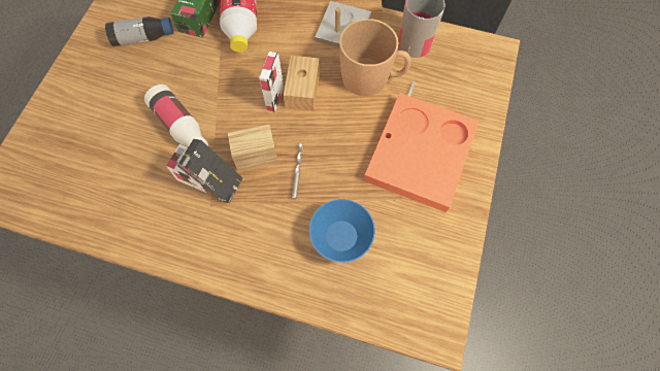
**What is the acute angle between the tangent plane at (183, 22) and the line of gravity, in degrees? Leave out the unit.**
1

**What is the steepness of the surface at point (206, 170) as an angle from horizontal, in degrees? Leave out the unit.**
63

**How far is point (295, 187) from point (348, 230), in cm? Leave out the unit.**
11.1

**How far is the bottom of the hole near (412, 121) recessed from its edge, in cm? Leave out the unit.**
0.4

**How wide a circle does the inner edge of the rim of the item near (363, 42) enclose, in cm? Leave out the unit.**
8.9

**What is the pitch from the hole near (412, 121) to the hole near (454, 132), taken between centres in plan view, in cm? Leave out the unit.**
7.0

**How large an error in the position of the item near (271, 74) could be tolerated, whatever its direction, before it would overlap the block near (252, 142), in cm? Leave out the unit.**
5.5

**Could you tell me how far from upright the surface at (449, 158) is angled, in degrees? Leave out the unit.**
90

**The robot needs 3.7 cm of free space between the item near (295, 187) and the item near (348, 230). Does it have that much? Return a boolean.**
True

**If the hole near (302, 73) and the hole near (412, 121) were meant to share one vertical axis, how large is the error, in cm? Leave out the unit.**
20.5

